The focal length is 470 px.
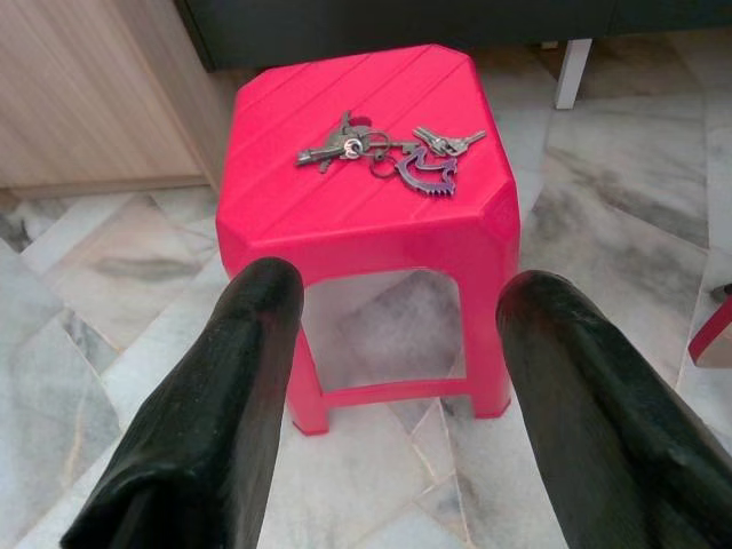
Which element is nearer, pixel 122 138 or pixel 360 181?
pixel 360 181

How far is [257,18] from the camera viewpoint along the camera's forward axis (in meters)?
0.866

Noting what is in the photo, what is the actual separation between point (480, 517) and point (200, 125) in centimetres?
85.7

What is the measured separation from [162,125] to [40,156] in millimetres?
307

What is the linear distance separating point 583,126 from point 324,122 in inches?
31.21

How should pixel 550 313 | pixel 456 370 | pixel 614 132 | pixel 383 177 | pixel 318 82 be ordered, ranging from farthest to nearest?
1. pixel 614 132
2. pixel 456 370
3. pixel 318 82
4. pixel 383 177
5. pixel 550 313

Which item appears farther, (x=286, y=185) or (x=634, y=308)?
(x=634, y=308)

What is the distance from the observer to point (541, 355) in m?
0.083

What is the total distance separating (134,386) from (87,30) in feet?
1.951

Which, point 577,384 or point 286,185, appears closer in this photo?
point 577,384

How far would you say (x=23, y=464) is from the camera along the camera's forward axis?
31.02 inches

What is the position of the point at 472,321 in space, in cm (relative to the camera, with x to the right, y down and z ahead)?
(10.8, 5.3, 49.5)

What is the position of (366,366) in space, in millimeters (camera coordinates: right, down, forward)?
(-7, 160, 796)

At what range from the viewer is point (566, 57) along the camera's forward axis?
3.208 ft

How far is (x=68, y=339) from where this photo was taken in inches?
35.86

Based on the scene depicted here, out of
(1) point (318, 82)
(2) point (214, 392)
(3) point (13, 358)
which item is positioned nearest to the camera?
(2) point (214, 392)

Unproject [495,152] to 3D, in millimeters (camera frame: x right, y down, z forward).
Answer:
(110, -106, 411)

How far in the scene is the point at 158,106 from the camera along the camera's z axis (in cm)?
84.4

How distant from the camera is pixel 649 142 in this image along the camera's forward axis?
0.986m

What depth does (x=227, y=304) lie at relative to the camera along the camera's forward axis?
8.0cm

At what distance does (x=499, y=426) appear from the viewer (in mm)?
711

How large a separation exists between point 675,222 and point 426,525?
2.314ft

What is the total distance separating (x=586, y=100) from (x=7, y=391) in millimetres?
1353
